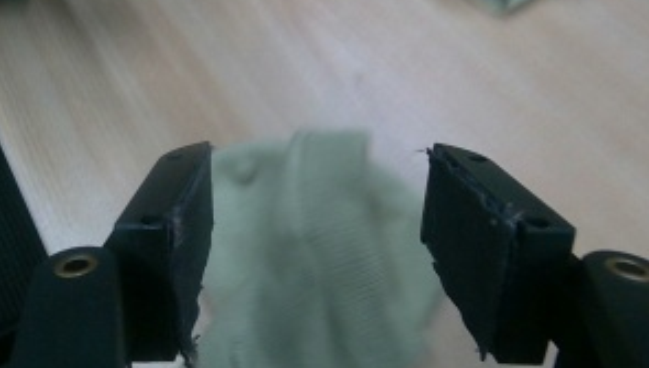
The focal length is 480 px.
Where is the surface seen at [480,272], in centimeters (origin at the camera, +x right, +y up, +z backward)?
(2.5, -1.4, -8.3)

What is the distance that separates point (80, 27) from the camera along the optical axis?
0.185m

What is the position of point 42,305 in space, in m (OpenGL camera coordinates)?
(-0.036, -0.016, -0.058)

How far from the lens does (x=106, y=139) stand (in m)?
0.167

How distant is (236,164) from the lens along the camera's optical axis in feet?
0.537

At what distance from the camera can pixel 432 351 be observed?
5.72 inches

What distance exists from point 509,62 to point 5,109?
0.196 metres

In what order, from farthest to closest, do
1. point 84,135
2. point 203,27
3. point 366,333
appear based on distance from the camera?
point 203,27, point 84,135, point 366,333

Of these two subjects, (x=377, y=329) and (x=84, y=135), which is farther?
(x=84, y=135)

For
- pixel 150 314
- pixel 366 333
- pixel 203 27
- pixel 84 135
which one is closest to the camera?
pixel 150 314

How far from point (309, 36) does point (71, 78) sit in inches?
3.77

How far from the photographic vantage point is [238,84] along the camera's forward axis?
0.593 feet

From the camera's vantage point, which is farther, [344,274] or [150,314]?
[344,274]

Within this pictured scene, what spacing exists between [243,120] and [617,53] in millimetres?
151

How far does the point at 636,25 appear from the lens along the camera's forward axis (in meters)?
0.208

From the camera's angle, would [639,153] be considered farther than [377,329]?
Yes

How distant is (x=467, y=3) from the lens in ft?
0.676

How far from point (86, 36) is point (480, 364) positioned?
185mm

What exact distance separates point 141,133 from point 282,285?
7.6 cm

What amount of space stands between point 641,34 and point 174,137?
192 mm

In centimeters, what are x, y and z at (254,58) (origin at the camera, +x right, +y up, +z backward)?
(-2.8, 5.0, -18.6)

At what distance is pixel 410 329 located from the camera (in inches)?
5.77

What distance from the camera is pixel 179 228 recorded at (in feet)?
0.242
